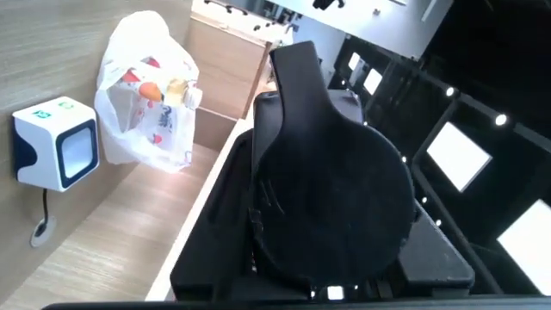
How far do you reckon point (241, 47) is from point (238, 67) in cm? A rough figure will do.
6 centimetres
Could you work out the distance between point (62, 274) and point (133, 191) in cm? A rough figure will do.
26 centimetres
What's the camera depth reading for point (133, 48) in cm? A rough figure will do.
49 centimetres
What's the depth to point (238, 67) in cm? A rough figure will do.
93 centimetres
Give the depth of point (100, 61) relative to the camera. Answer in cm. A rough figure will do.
50 centimetres
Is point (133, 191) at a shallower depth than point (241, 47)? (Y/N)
Y
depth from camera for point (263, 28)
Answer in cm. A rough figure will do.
103 centimetres
